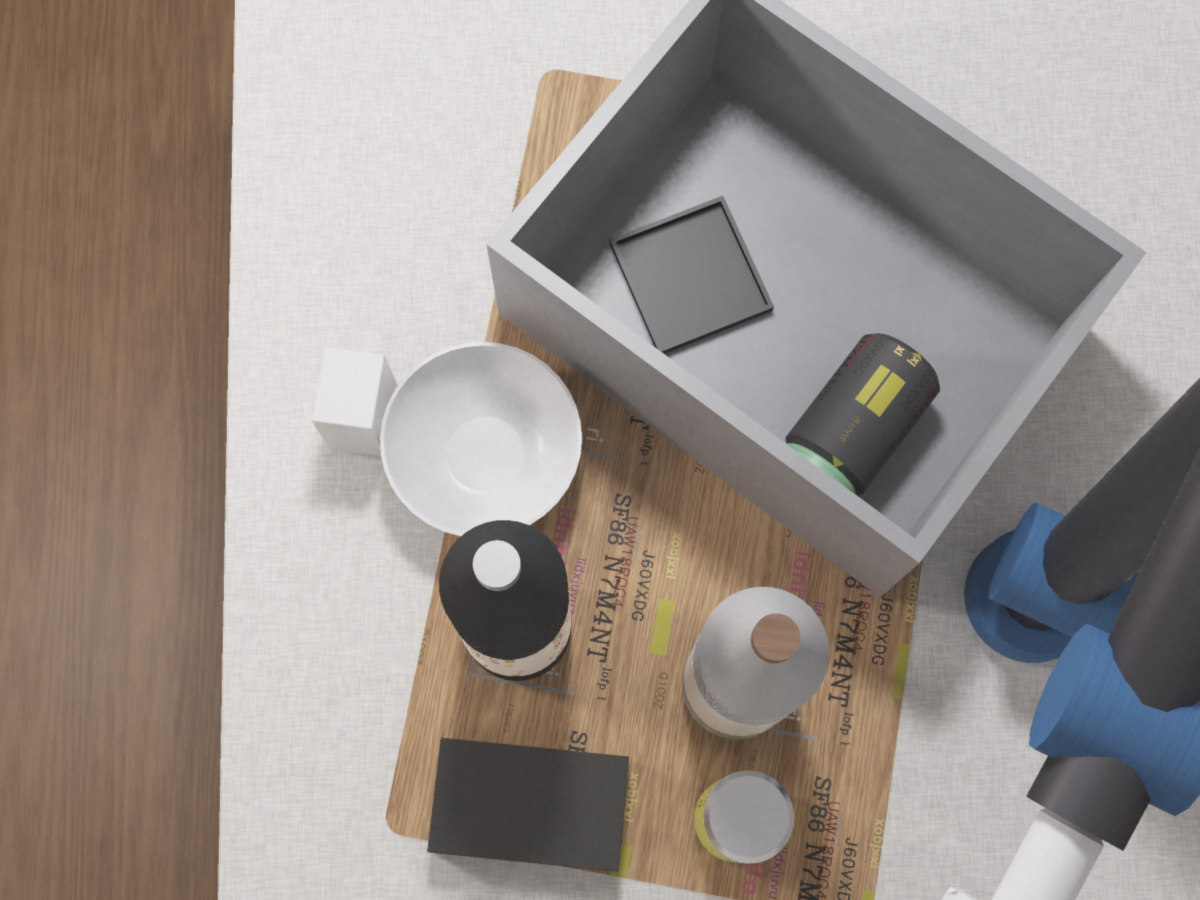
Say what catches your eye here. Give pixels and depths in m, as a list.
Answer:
- bottle (508, 598): 1.091 m
- box (528, 804): 1.299 m

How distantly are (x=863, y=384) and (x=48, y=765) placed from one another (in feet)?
3.764

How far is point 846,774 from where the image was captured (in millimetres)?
1341

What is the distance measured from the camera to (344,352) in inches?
52.06

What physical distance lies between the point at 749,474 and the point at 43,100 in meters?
1.279

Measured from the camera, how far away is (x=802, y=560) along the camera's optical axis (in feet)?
4.531

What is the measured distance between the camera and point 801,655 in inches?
42.82

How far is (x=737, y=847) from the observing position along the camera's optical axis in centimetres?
120.8

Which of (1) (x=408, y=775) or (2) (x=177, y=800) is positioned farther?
(2) (x=177, y=800)

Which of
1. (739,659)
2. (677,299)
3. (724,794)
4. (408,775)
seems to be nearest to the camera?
(739,659)

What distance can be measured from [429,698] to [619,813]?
0.597 feet

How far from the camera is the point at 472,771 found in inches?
51.35

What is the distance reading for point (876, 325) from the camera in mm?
1425

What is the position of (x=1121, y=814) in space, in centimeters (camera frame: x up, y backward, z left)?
(-20.9, -95.7, -29.8)

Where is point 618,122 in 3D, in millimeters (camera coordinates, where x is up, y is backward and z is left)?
(257, -1313, -15)

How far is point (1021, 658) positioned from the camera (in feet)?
4.403

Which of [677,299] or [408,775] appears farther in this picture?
[677,299]

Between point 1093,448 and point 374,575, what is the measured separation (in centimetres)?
61.0
